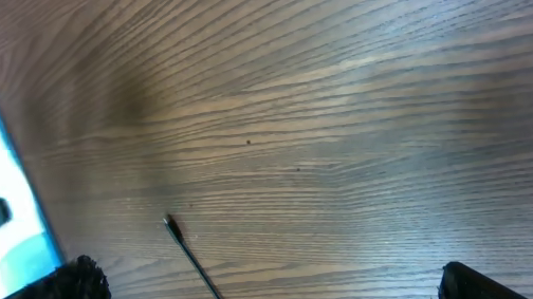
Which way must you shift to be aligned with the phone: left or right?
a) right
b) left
b
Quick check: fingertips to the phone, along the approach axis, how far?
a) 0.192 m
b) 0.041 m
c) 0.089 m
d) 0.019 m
c
